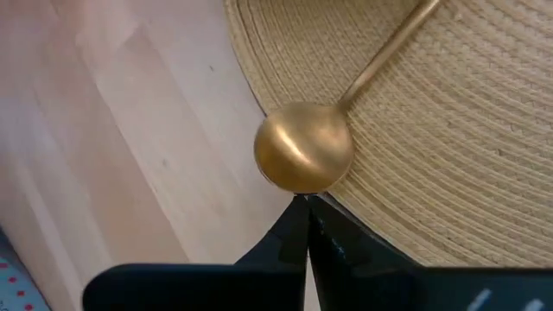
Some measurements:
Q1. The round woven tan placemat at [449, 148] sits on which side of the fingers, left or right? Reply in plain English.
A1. Right for the round woven tan placemat at [449, 148].

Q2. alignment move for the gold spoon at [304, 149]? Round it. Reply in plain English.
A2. I'd say 0 inches left and 1 inch up.

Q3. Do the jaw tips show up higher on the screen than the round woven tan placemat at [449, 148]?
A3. No.

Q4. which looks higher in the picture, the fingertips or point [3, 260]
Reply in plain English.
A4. In the picture, the fingertips appear higher than point [3, 260].

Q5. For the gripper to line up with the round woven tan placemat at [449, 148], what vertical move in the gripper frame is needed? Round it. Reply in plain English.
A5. Move 1 inch up.

